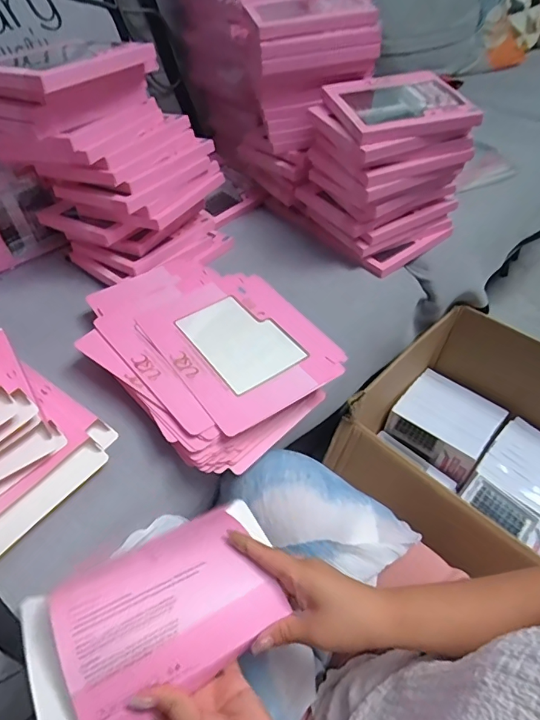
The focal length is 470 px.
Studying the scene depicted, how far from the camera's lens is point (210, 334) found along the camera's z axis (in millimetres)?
608

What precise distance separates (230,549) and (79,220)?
57.9 cm

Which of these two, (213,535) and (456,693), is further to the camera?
(213,535)

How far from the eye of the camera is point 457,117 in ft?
2.072

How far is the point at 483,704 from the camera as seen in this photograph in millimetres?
250

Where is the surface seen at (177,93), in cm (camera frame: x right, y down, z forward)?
(-19.7, -56.6, 100.3)

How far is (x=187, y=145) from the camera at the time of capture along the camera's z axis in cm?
74.3

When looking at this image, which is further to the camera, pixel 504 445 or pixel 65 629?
pixel 504 445

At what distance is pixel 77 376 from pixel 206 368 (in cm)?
19.0

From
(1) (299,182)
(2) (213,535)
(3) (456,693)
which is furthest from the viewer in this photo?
(1) (299,182)

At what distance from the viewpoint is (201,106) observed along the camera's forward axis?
1029 millimetres

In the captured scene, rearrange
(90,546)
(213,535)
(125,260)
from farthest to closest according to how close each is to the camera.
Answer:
(125,260) > (90,546) > (213,535)

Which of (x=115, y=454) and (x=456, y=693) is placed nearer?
(x=456, y=693)

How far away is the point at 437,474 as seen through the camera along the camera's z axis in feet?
3.040

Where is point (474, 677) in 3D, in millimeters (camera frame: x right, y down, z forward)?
(115, 179, 266)

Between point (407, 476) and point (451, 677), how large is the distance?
1.181 ft

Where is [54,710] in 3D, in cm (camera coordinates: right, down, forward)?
(-16.8, 27.3, 36.8)

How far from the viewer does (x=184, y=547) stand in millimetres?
449

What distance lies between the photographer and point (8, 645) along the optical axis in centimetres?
45.5

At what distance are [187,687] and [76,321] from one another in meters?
0.524

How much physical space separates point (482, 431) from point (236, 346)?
21.60 inches

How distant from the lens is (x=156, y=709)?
1.171 ft

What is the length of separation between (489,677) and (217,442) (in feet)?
1.065
